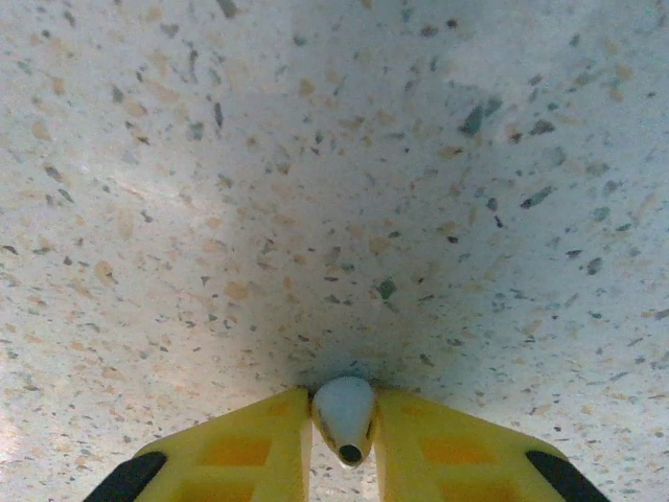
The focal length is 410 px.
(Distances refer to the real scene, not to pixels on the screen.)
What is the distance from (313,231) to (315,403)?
39 mm

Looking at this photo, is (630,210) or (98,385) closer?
(630,210)

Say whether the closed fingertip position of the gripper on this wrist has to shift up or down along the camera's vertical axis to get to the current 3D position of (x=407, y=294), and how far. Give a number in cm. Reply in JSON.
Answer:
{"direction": "up", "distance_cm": 2.8}

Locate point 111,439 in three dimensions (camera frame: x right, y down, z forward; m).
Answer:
(-0.059, 0.049, 0.107)

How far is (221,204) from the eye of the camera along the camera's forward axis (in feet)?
0.212

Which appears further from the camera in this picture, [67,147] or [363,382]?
[363,382]

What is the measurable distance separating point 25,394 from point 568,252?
122 mm

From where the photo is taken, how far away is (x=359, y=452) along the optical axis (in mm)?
80

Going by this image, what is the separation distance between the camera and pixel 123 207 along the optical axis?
0.066m

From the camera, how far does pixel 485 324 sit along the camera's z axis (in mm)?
77

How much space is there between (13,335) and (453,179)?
0.093 metres

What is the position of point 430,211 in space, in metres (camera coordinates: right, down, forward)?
(0.015, -0.007, 0.064)

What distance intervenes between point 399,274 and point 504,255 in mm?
18

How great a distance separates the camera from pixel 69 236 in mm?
70

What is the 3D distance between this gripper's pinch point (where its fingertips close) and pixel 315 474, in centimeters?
3.3

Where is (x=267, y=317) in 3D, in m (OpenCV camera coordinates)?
(-0.013, 0.012, 0.079)

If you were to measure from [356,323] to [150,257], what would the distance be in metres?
0.039

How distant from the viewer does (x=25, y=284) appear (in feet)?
0.251

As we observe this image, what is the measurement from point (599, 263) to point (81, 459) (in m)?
0.137

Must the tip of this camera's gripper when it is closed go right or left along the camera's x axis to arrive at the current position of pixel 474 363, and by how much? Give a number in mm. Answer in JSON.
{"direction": "right", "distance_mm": 27}

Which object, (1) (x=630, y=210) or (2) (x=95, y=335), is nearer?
(1) (x=630, y=210)

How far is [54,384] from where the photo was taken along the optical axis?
0.094m

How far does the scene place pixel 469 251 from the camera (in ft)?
0.222

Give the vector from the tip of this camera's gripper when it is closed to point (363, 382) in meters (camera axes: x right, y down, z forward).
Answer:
(0.004, -0.008, -0.008)

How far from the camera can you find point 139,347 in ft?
0.280
